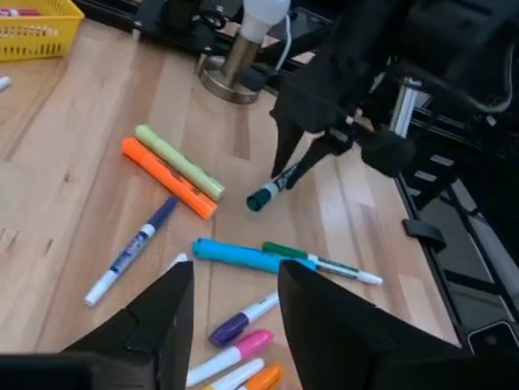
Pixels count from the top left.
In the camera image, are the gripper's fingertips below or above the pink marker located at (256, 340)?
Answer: In the camera image, the gripper's fingertips are above the pink marker located at (256, 340).
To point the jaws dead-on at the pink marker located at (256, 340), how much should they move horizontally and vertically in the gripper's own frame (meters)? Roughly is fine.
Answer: The in-plane displacement from the gripper axis to the pink marker located at (256, 340) amounts to 0.03 meters right and 0.14 meters down.
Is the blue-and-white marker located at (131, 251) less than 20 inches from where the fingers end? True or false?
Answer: True
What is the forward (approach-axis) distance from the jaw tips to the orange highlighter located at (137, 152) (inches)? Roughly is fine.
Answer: I'd say 12 inches.
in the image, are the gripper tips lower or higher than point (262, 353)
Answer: In the image, the gripper tips appear higher than point (262, 353).
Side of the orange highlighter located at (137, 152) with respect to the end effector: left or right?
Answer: That's left.
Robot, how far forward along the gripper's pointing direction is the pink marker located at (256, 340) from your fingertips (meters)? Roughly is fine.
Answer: Estimated 0.15 meters.
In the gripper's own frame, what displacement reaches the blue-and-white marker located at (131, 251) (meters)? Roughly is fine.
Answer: You'd move 0.07 meters left, 0.08 meters down and 0.19 meters forward.
